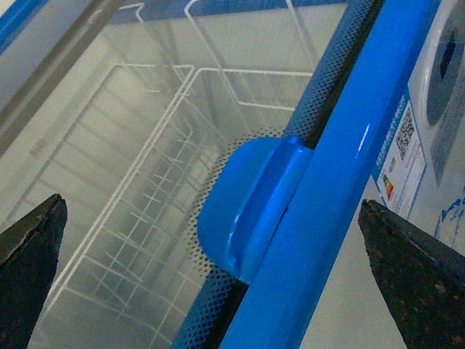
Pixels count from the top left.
What's the forward offset of the handle at pixel (x=254, y=201) from the fingertips along the tool axis (m)? Answer in JSON.
Answer: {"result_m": 0.055}
In this picture, the handle at pixel (x=254, y=201) is left of the gripper or right? Answer in JSON.
Answer: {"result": "right"}
